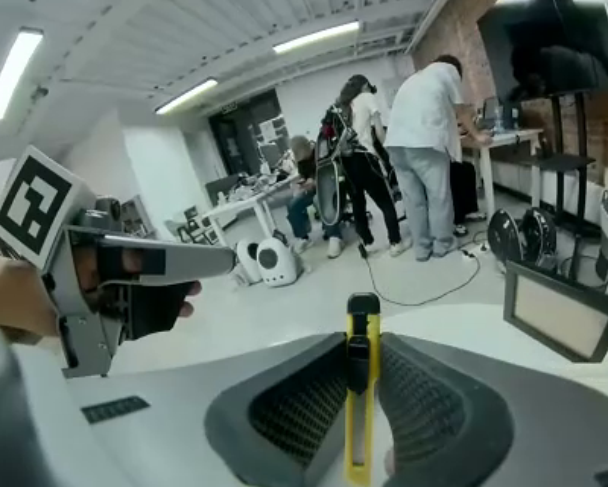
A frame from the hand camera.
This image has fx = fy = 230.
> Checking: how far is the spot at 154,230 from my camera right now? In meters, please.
3.815
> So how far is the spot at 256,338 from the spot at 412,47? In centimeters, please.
541.9
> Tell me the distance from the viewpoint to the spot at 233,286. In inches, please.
98.0
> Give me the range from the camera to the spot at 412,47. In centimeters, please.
332.2
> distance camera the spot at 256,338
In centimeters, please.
162.0
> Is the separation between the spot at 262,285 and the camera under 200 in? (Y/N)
Y
